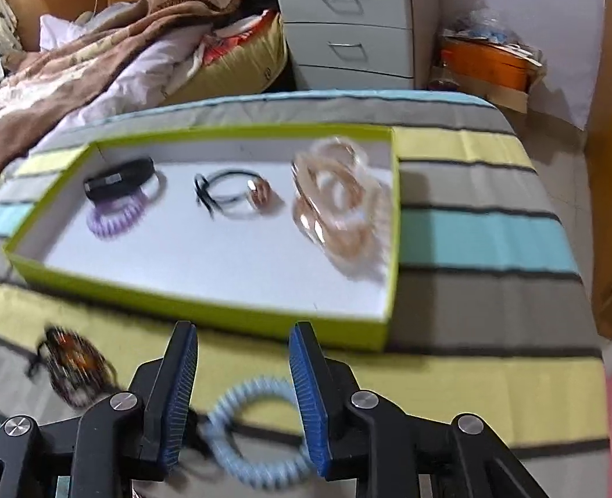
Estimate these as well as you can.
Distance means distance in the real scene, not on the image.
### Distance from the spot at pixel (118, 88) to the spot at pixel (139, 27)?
44.9 cm.

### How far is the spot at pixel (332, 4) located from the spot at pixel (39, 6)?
184.5 cm.

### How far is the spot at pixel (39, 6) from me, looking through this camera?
128.6 cm.

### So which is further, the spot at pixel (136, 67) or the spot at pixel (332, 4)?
The spot at pixel (332, 4).

